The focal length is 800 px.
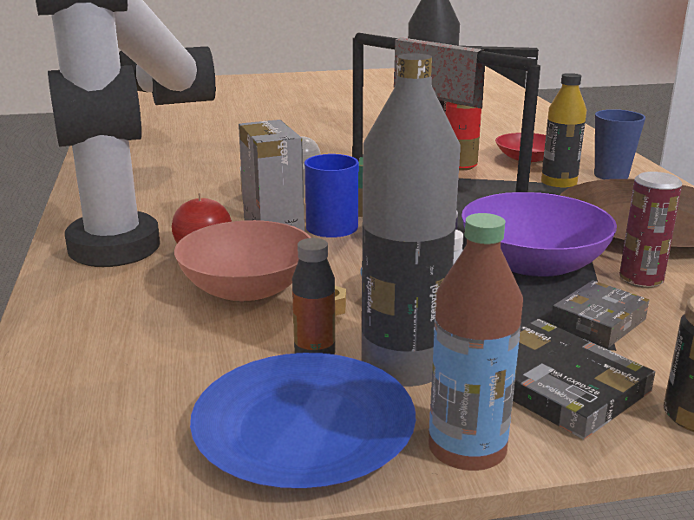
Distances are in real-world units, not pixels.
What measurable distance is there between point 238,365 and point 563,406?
322mm

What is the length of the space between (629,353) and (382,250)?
30.5cm

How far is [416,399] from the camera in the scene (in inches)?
30.10

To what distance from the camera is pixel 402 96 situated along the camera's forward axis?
69.2cm

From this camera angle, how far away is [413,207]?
0.706 m

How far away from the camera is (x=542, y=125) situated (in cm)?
164.3

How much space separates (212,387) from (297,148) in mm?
375

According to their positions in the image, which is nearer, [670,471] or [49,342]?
[670,471]

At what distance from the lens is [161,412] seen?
74.6 cm

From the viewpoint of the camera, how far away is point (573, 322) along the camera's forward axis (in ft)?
2.848

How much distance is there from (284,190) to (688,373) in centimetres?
53.6

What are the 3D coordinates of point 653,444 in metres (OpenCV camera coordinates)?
(0.270, 0.162, 0.704)

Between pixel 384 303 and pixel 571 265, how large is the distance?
31.0 cm

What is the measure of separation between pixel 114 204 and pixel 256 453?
0.466 metres

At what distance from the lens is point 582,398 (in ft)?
2.375

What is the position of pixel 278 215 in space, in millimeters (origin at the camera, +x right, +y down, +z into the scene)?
(-88, -58, 1040)

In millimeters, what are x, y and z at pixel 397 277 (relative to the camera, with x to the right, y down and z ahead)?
(47, 16, 737)

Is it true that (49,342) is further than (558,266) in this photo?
No

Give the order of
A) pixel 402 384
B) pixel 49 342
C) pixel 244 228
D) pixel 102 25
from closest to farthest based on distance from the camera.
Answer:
1. pixel 402 384
2. pixel 49 342
3. pixel 102 25
4. pixel 244 228

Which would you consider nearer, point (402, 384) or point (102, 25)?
point (402, 384)

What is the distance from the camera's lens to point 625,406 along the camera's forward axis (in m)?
0.744

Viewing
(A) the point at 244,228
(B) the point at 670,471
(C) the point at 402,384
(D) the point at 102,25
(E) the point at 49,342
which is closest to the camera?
(B) the point at 670,471

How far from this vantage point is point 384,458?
65.9 cm
